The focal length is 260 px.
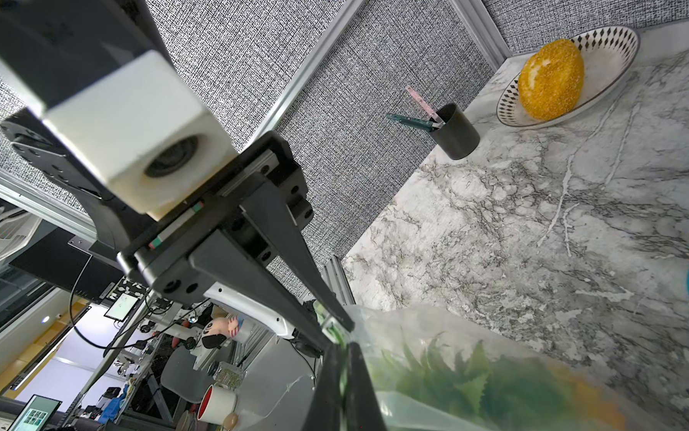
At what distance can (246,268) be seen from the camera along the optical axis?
0.13 metres

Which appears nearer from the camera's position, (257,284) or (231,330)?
(257,284)

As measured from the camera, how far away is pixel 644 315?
10.46 inches

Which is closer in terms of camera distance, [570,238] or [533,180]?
[570,238]

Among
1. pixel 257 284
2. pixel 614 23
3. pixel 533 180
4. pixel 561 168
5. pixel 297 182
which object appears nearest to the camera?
pixel 257 284

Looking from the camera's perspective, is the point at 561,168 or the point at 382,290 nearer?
the point at 561,168

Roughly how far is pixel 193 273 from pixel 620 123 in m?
0.57

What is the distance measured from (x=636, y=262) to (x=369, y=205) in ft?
1.96

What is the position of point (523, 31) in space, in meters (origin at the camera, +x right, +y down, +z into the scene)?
(0.448, -0.428, 0.640)

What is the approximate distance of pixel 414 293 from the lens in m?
0.52

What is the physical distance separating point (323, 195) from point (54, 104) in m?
0.74

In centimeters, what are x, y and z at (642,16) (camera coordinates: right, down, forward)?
(50.8, -31.5, 43.5)

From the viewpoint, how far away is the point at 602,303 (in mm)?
295

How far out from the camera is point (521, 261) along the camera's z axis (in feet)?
1.27

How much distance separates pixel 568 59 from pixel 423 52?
365 mm

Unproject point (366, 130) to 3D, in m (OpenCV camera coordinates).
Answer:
(0.062, -0.232, 0.748)

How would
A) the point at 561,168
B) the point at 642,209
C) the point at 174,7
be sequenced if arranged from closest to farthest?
the point at 642,209 < the point at 561,168 < the point at 174,7

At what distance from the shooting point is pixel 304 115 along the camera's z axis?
70.0cm

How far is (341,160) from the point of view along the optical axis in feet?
2.50

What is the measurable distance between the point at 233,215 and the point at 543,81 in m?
0.56

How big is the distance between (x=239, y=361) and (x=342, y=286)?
0.61 metres

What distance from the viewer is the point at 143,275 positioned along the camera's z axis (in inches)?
4.76

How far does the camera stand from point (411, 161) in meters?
0.81
